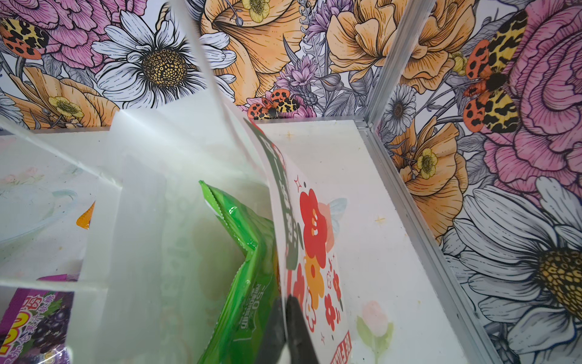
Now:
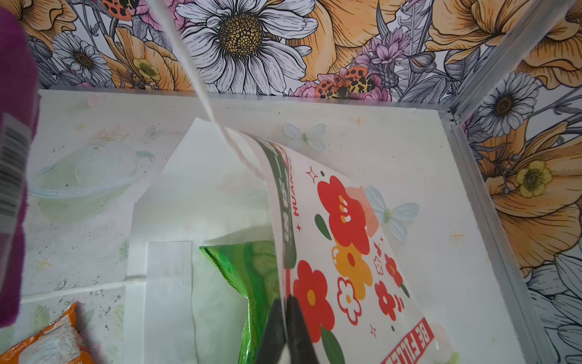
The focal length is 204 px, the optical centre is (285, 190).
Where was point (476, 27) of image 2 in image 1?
[364, 52]
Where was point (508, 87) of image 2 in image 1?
[397, 96]
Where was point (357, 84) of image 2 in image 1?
[284, 104]
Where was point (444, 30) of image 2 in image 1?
[341, 55]
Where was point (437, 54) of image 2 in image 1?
[341, 74]
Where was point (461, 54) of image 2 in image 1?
[359, 74]
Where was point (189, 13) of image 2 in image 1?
[107, 50]
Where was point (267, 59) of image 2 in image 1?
[195, 88]
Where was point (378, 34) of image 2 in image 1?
[290, 61]
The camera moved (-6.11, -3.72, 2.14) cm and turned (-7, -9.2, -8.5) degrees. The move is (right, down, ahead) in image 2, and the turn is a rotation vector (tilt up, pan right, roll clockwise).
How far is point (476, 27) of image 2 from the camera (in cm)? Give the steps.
In image 1: (364, 52)
Lens distortion: small, but non-square pixels can throw off triangulation
Depth by eye ~ 41.2 cm
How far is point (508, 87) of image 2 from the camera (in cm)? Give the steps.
In image 1: (397, 96)
Lens distortion: small, but non-square pixels can throw off triangulation
Depth by eye ~ 44.1 cm
